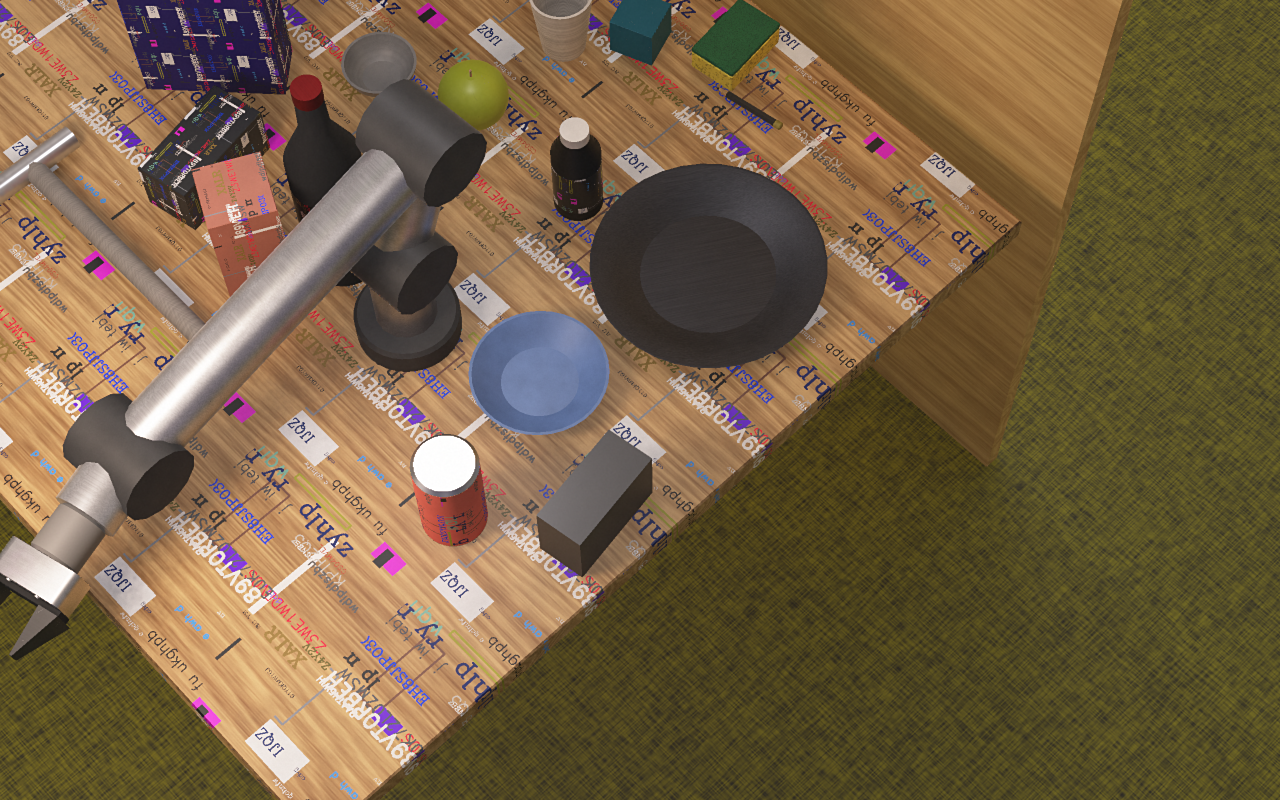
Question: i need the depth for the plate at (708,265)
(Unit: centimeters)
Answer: The depth is 238 cm.

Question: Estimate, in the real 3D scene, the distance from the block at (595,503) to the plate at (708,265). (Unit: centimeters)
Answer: I'd say 34 cm.

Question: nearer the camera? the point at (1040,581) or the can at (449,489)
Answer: The can at (449,489), I think.

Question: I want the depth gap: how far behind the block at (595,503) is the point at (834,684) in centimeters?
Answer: by 70 cm

